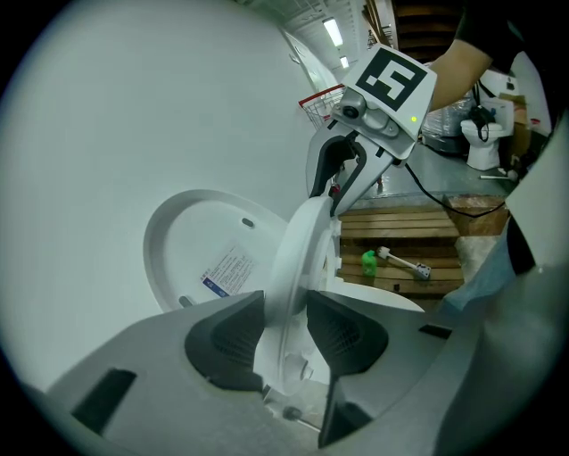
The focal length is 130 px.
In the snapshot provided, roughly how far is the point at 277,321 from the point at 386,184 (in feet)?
4.58

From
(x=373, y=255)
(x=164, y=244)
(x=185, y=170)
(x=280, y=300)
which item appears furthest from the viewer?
(x=373, y=255)

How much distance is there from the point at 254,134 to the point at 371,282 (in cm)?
105.0

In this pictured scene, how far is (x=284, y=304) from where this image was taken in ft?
0.29

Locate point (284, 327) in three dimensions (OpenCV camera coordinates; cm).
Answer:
(0.0, 7.1, 8.4)

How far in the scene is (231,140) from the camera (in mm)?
423

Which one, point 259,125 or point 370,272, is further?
point 370,272

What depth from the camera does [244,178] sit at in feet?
1.55

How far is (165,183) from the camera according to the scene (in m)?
0.27

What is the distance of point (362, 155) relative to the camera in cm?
12.9

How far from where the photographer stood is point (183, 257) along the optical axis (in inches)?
10.51

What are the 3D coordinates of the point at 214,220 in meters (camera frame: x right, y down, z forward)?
(-0.187, -0.019, 0.338)

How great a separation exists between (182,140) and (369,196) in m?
1.27

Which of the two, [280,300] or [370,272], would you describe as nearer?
[280,300]

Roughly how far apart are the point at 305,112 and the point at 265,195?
929 millimetres

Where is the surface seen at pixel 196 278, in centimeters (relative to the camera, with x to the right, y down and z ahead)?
(-20.7, 12.1, 27.7)

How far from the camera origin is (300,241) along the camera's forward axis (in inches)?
3.90

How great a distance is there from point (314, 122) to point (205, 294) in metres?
1.40

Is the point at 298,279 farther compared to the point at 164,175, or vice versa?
the point at 164,175

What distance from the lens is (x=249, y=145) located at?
1.602 ft

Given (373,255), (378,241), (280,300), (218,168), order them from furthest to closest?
1. (378,241)
2. (373,255)
3. (218,168)
4. (280,300)

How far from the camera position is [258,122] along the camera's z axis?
52.3 centimetres

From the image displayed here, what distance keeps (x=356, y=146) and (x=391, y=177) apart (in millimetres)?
1346
